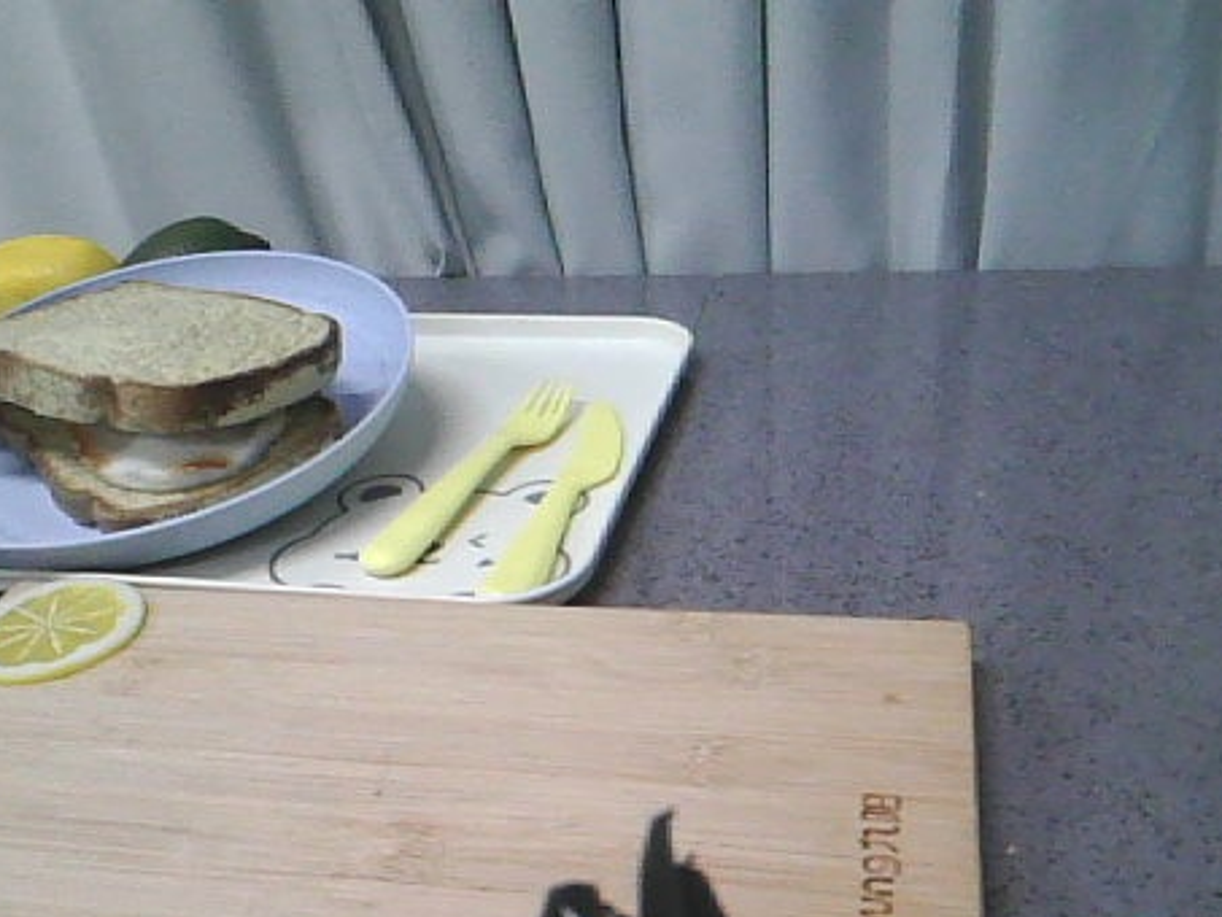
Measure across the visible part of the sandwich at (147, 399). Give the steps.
Physical size: about 14.6 cm
Endpoints: (4, 441), (340, 343)
Size in the image = sqrt((340 - 4)^2 + (441 - 343)^2) = 350 px
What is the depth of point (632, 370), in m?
0.627
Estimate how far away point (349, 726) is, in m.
0.388
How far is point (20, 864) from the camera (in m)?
0.349
